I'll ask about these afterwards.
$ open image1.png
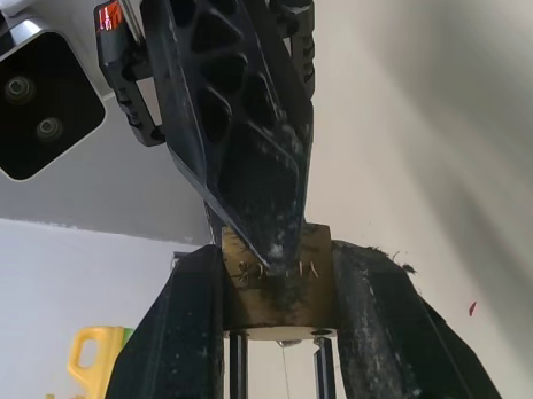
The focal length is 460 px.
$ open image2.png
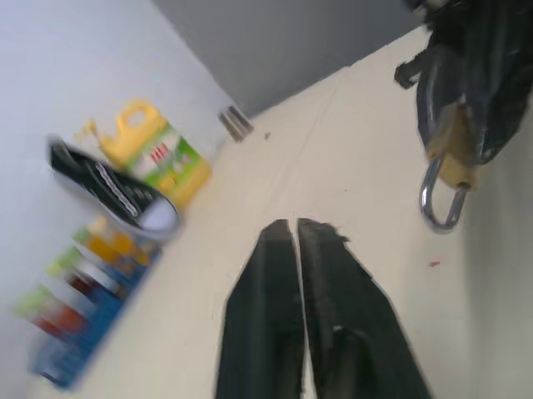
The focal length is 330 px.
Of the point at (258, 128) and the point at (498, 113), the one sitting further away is the point at (258, 128).
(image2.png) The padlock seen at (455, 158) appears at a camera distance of four inches.
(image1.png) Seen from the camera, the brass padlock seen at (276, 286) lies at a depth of three inches.
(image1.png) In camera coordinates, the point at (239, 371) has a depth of three inches.
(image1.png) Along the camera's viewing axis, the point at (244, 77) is three inches out.
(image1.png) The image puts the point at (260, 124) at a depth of three inches.
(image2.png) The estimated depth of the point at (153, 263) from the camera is twenty-two inches.
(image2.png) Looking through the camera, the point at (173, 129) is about twenty-five inches away.
